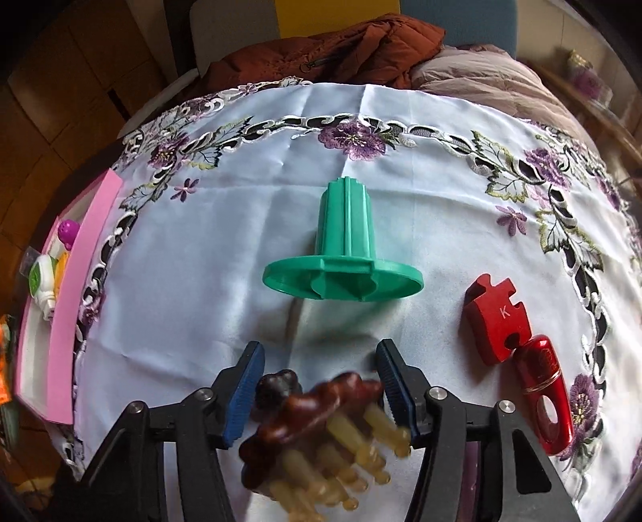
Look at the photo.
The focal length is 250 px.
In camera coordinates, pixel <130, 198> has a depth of 20.5 centimeters.
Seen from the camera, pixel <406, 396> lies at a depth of 7.6 centimeters.
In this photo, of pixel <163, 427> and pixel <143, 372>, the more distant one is pixel <143, 372>.
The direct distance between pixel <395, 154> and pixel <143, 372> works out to 24.0 centimeters.
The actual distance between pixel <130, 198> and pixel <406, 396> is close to 30.5 centimeters.
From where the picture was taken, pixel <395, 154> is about 17.0 centimeters away.
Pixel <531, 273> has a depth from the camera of 11.7 centimeters.
